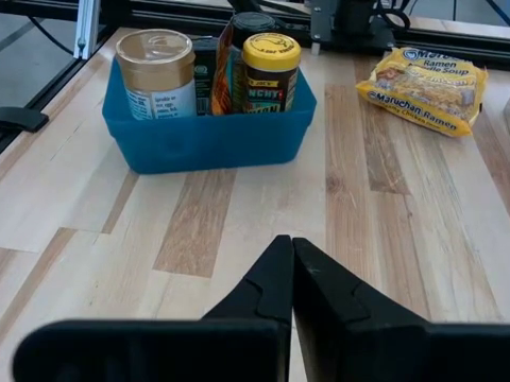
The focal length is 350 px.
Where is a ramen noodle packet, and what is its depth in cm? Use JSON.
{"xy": [424, 84], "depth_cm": 39.4}
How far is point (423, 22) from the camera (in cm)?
61.8
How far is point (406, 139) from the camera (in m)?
0.393
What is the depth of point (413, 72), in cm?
41.3
